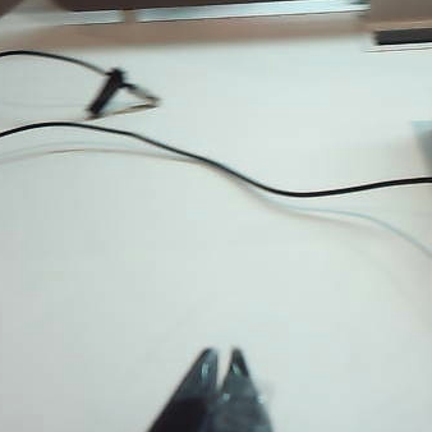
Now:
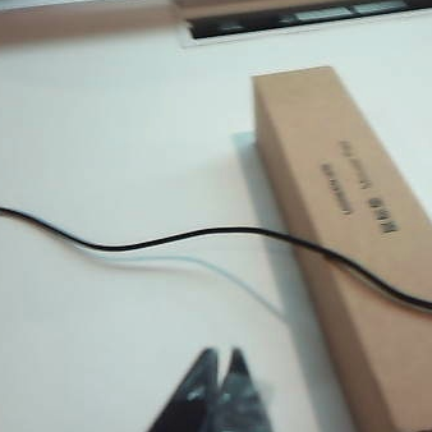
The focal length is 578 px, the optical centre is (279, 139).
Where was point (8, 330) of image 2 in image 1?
[194, 246]
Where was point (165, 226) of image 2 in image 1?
[345, 181]
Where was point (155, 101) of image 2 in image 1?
[337, 90]
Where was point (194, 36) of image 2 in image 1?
[378, 43]
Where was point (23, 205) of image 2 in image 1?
[215, 156]
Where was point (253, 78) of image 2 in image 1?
out of view
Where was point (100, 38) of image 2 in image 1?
[289, 41]
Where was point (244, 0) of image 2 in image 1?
[429, 18]
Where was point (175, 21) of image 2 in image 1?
[359, 31]
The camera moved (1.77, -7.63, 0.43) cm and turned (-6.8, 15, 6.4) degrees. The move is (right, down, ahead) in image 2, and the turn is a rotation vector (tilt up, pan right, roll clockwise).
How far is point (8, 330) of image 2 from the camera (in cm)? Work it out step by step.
In image 1: (194, 246)
Lens distortion: small
Without the rotation = (194, 246) rotated by (6.8, -15, -6.4) degrees = (42, 199)
Disparity in y = 199 − 330 = -131 px
Pixels from centre = 199 − 139 = 60 px
Depth = (focal length × move down − pixels from centre × move ahead) ÷ disparity = (578 × (-7.63) − 60 × 0.43) ÷ (-131) = (-4410.14 − 25.8) ÷ (-131) = -4435.94 ÷ (-131) = 33.9 cm
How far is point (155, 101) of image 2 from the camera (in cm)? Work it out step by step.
In image 1: (337, 90)
Lens distortion: small
Without the rotation = (337, 90) rotated by (6.8, -15, -6.4) degrees = (174, 21)
Disparity in y = 21 − 101 = -80 px
Pixels from centre = 21 − 139 = -118 px
Depth = (focal length × move down − pixels from centre × move ahead) ÷ disparity = (578 × (-7.63) − (-118) × 0.43) ÷ (-80) = (-4410.14 − (-50.74)) ÷ (-80) = -4359.4 ÷ (-80) = 54.5 cm
